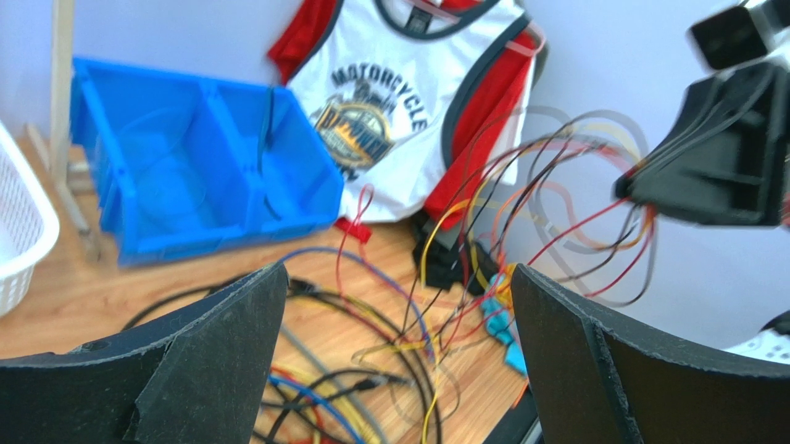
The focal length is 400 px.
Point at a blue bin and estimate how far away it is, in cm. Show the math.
Pixel: (168, 127)
Edges: (192, 76), (223, 249)
Size in pixels = sqrt((223 - 192)**2 + (249 - 76)**2) = 176 px
Actual size ~ 25.0 cm
Depth = focal length * actual size / size in pixels = 400 * 25.0 / 176 = 56.8 cm
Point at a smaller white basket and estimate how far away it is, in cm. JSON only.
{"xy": [28, 217], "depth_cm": 38.7}
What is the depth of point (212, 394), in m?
0.09
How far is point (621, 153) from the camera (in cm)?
67.1
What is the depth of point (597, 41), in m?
0.67
